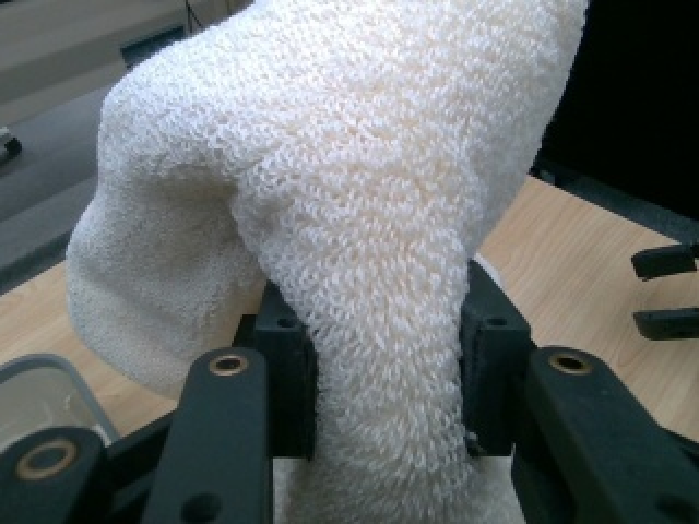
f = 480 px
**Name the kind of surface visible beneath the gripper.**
A light wood-grain tabletop.

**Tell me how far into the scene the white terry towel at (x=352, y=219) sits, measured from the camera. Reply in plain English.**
The camera is 8.0 cm from the white terry towel at (x=352, y=219).

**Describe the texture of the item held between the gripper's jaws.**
It has a fluffy texture made of many small raised loops.

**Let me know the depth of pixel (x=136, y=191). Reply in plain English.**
It's roughly 9.4 cm from the lens.

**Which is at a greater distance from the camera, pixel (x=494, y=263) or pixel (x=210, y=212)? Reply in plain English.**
Pixel (x=494, y=263) sits farther back.

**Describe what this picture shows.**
A black gripper holds a cream-white looped cloth above a light wooden table, with part of a clear container at the lower left and two black prongs at the right edge.

